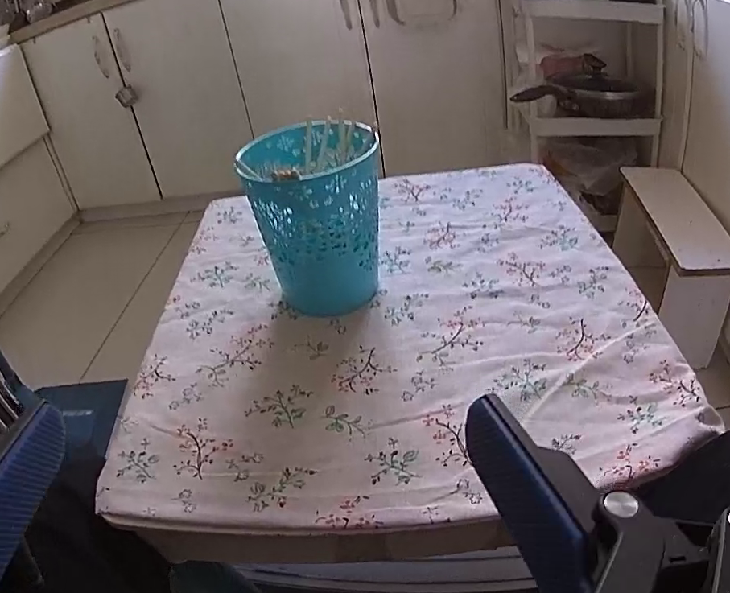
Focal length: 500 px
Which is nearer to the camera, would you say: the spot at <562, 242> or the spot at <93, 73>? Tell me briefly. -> the spot at <562, 242>
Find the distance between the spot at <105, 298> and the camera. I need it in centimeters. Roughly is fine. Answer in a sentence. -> It's roughly 126 cm from the lens.
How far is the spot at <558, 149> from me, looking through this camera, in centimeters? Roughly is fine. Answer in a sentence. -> I'd estimate 116 cm.
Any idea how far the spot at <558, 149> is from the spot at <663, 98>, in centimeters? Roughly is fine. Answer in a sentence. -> I get 32 cm.
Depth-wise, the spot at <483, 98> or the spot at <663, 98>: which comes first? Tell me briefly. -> The spot at <663, 98>.
